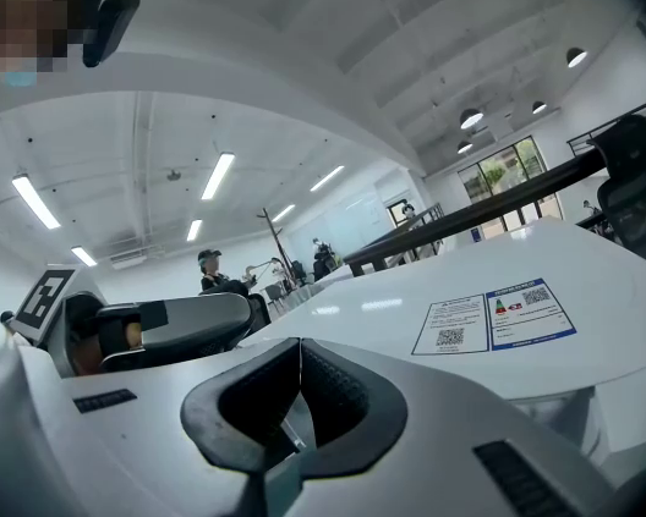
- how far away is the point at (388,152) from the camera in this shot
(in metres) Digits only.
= 2.69
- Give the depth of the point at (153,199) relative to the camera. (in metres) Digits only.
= 2.80
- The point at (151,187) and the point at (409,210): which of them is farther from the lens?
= point at (409,210)
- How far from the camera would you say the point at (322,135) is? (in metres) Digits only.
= 3.54
